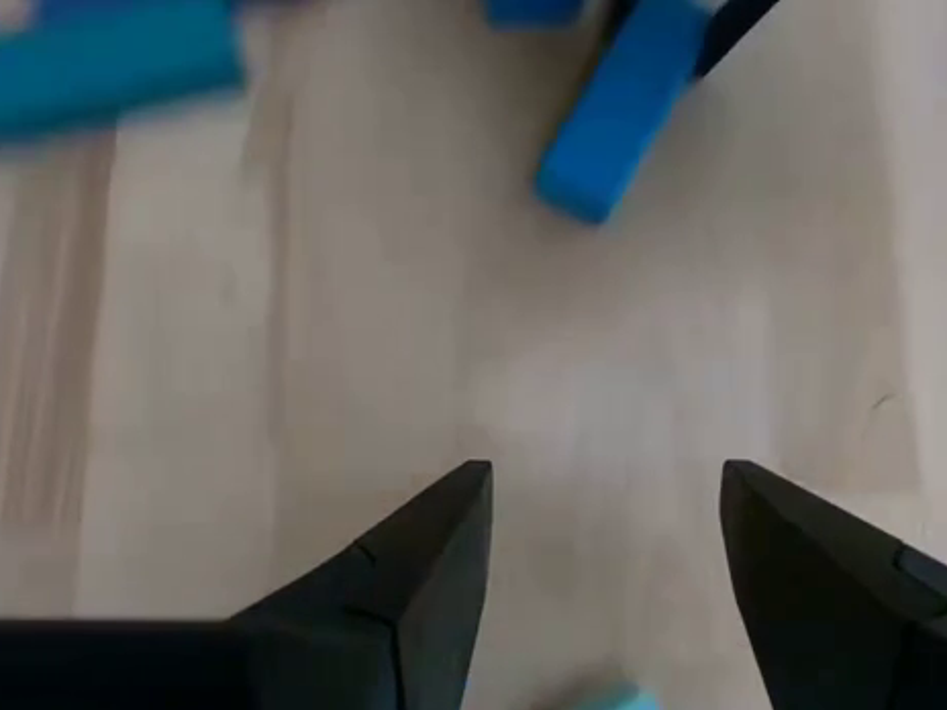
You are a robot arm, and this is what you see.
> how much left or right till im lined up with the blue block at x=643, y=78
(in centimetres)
2 centimetres to the right
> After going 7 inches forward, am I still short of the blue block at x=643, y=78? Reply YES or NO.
NO
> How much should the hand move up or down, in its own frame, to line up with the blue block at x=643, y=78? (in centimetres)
7 centimetres up
